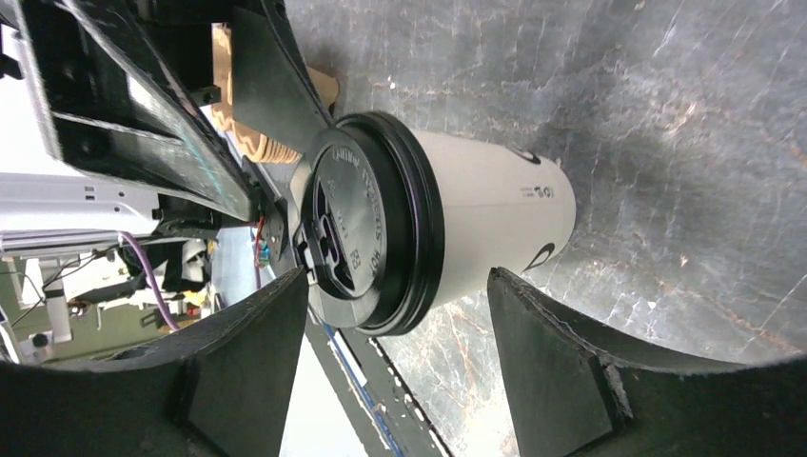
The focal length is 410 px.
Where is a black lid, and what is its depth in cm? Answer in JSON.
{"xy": [368, 237], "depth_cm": 14.1}
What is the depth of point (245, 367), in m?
0.09
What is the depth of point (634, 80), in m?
0.18
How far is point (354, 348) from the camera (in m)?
0.42
